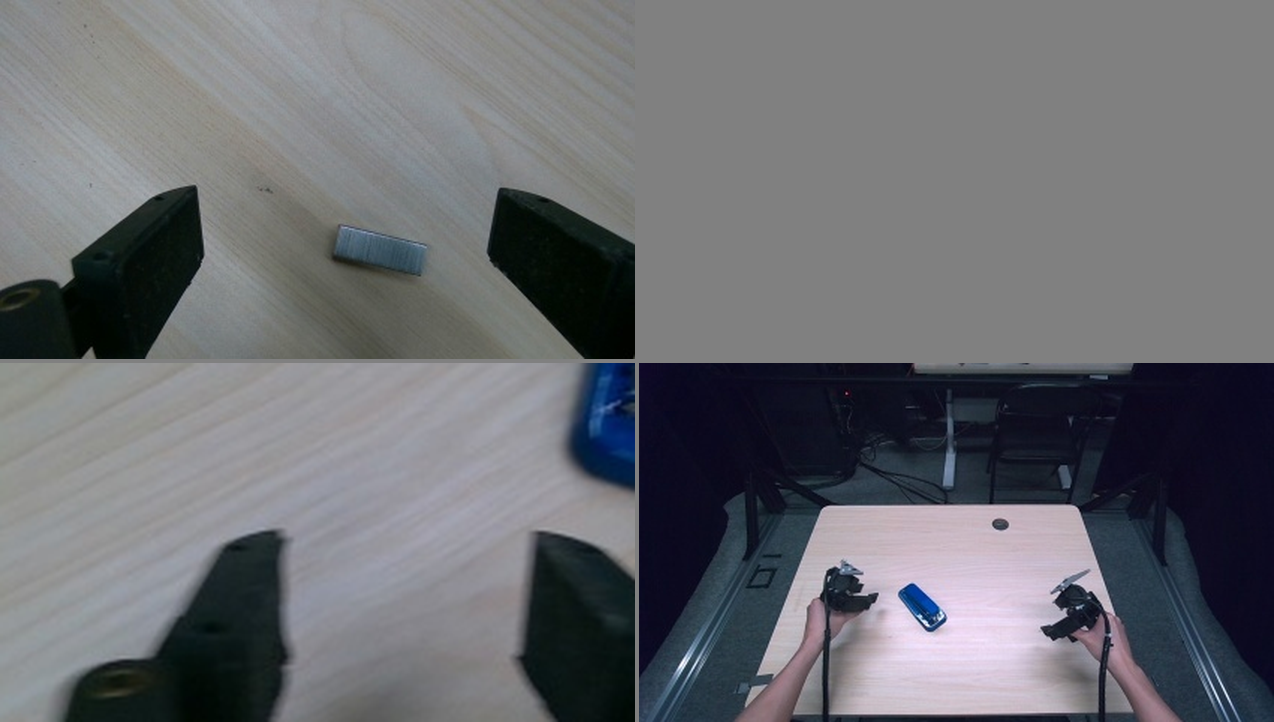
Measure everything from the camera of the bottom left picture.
If I'm looking through this camera, how far away is the point at (496, 396)?
Around 0.163m.
How much farther than the point at (585, 640) is the point at (161, 396) from the camera?
Around 0.093m.
camera to the point at (81, 495) distance pls
Around 0.163m.
Need to know the nearer one: the point at (576, 529) or the point at (277, 412).
The point at (576, 529).
Can you estimate how far the point at (146, 524) is from the point at (585, 640)?
Around 0.112m.
camera to the point at (146, 524) distance pls
Around 0.158m.
What distance separates the point at (496, 396) from the point at (81, 495)?
Around 0.110m.
